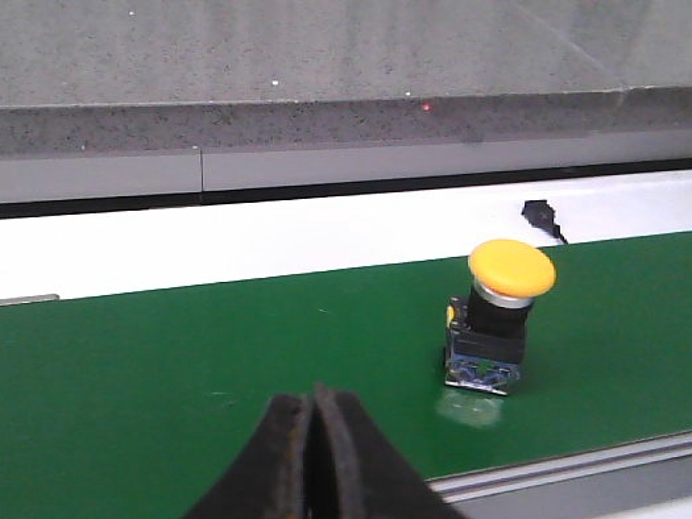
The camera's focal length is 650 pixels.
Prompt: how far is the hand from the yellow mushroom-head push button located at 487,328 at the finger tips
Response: 23 centimetres away.

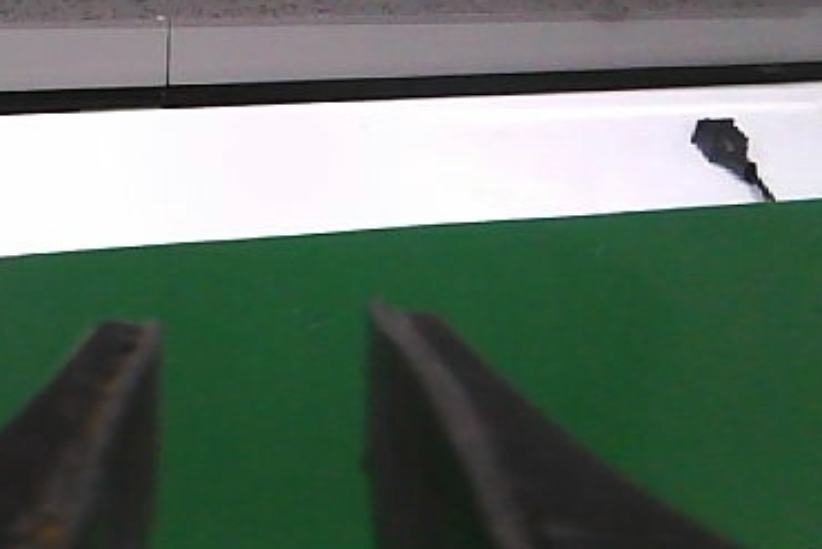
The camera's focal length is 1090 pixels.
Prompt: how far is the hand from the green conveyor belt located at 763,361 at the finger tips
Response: 32 centimetres away.

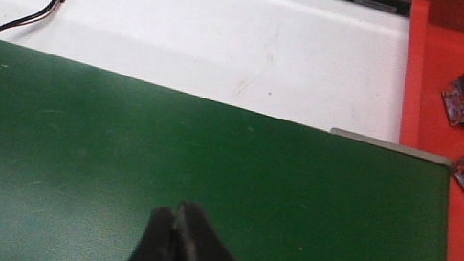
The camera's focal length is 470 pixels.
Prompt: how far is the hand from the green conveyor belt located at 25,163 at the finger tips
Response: 18 centimetres away.

